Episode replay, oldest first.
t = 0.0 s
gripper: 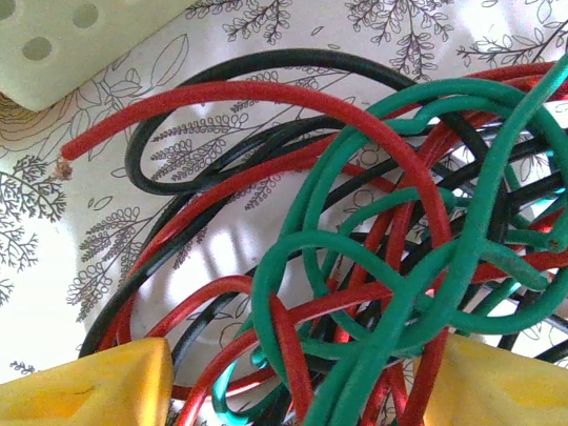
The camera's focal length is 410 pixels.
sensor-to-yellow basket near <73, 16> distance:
10.2 cm
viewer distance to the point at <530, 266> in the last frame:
6.8 cm
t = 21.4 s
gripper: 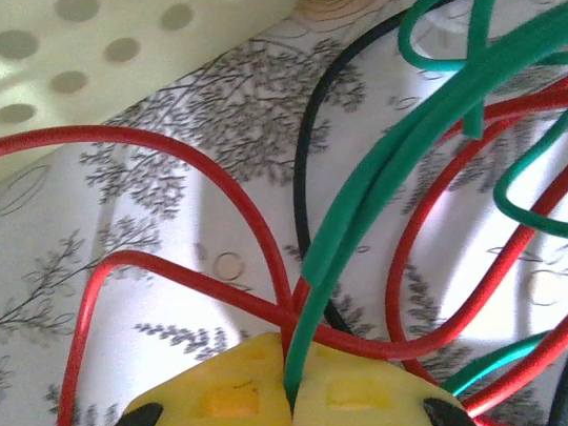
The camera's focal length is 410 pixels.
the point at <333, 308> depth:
9.7 cm
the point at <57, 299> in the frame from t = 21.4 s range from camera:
11.0 cm
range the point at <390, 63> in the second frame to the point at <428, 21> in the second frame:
1.6 cm
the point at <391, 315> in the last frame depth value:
9.4 cm
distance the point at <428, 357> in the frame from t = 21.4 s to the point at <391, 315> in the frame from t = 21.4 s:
1.2 cm
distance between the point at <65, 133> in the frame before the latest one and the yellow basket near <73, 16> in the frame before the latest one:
3.5 cm
